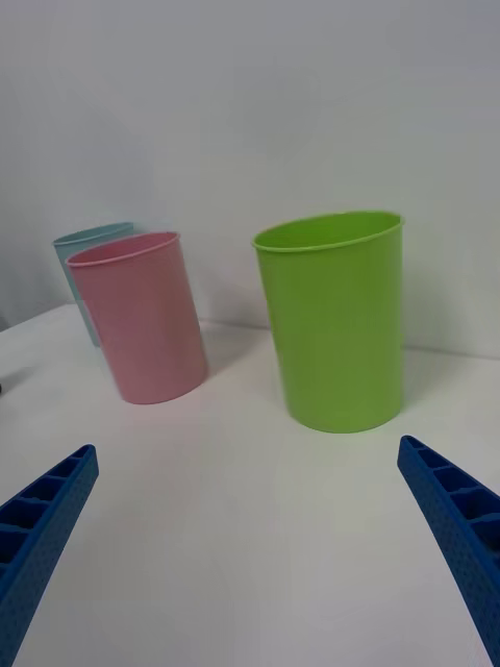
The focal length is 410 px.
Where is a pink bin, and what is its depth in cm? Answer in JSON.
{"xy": [144, 318], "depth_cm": 53.7}
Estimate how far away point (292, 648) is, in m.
0.287
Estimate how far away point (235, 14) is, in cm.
49.5
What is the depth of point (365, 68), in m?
0.439
